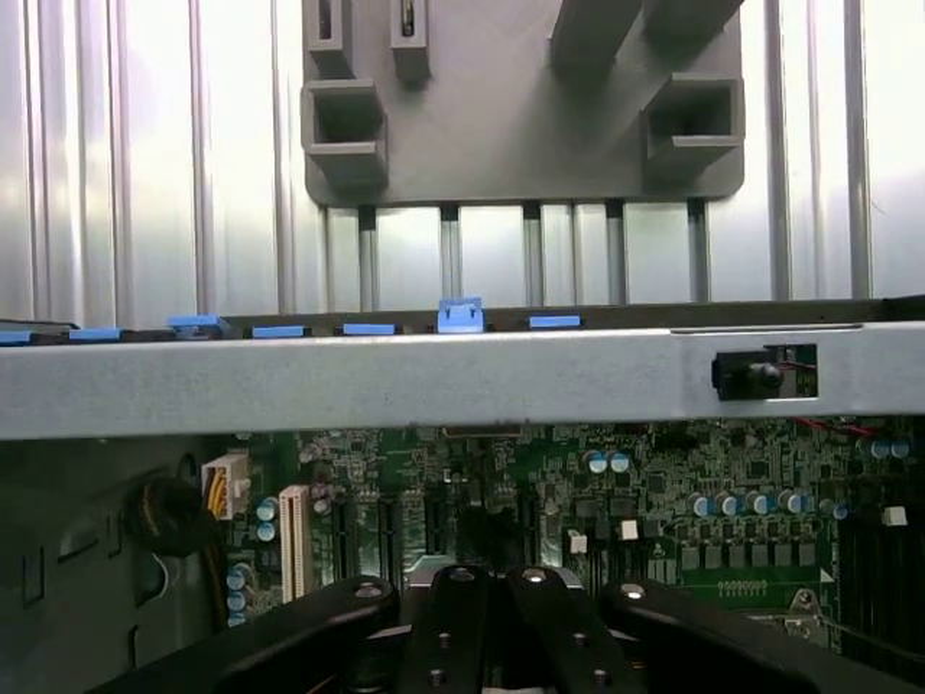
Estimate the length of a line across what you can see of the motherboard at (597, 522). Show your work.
Real span ~ 27.4 cm
Endpoints: (226, 526), (841, 520)
Span in the image = sqrt((841 - 226)**2 + (526 - 520)**2) = 615 px
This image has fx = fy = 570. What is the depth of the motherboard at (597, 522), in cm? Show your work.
Depth = focal length * real span / span in the image = 570 * 27.4 / 615 = 25.4 cm
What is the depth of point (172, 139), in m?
0.27
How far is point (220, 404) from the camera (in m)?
0.10
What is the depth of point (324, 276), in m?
0.27
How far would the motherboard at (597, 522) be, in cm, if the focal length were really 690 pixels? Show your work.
Depth = focal length * real span / span in the image = 690 * 27.4 / 615 = 30.7 cm
